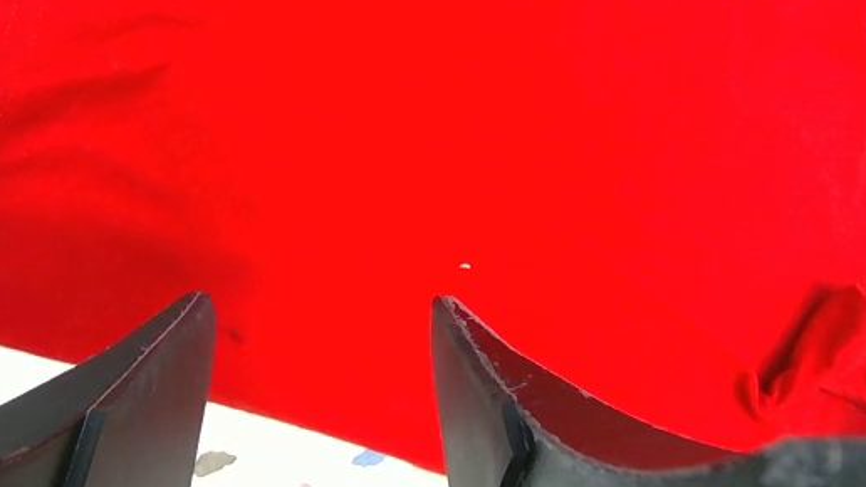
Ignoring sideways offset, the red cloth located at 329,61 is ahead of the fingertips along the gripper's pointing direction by 10.3 cm.
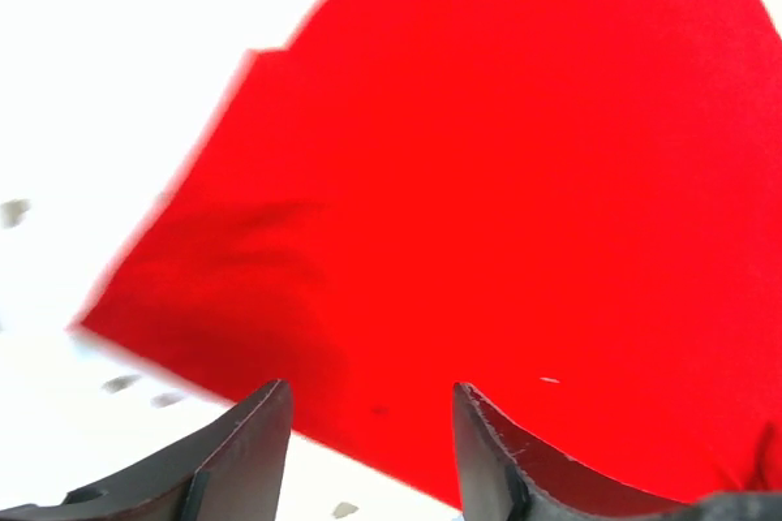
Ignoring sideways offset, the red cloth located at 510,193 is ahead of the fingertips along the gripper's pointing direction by 11.3 cm.
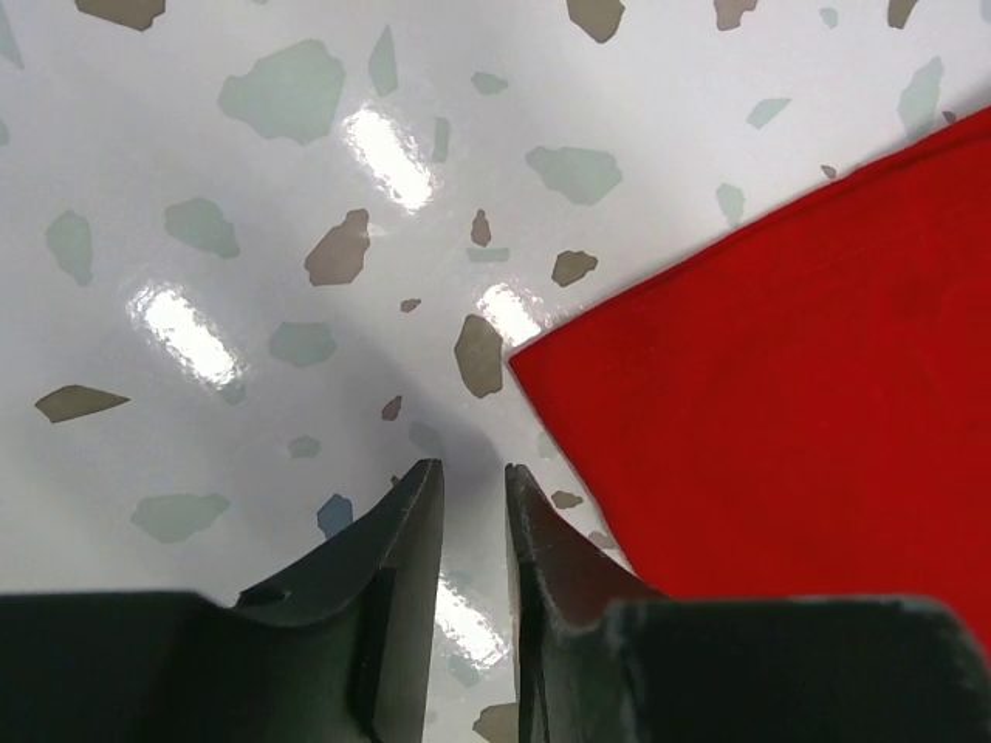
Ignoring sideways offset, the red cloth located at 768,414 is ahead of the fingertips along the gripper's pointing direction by 2.6 cm.
